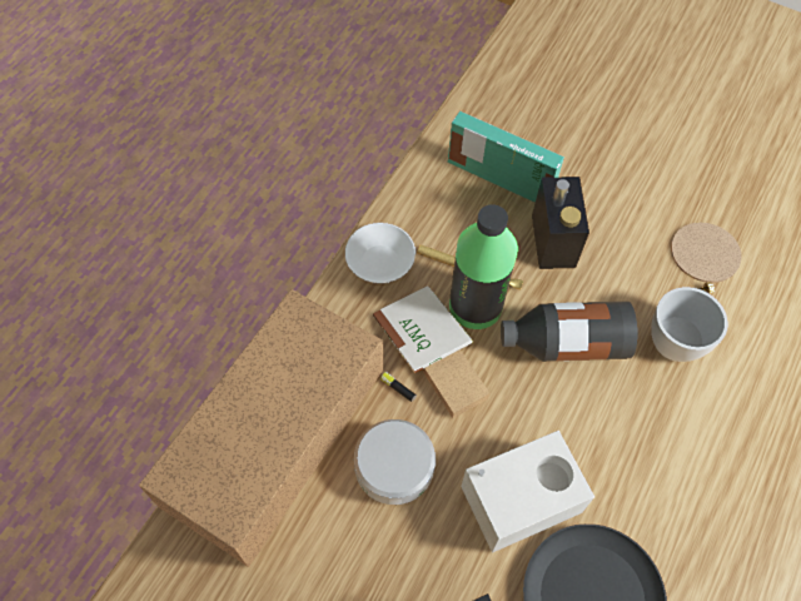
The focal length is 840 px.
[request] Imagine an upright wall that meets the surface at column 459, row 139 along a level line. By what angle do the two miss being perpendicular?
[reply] around 90°
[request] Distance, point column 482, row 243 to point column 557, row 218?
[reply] around 15.2 cm
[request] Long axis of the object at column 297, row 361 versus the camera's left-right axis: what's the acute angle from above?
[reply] around 58°
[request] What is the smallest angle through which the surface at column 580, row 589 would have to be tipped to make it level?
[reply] around 0°
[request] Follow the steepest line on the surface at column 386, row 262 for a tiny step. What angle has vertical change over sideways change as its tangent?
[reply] around 0°
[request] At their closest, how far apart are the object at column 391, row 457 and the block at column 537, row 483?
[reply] around 3.2 cm
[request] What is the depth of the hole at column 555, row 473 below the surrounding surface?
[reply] around 2.5 cm
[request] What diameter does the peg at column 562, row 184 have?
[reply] around 1.4 cm
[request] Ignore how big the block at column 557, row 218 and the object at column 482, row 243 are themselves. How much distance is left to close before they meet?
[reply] around 6.2 cm
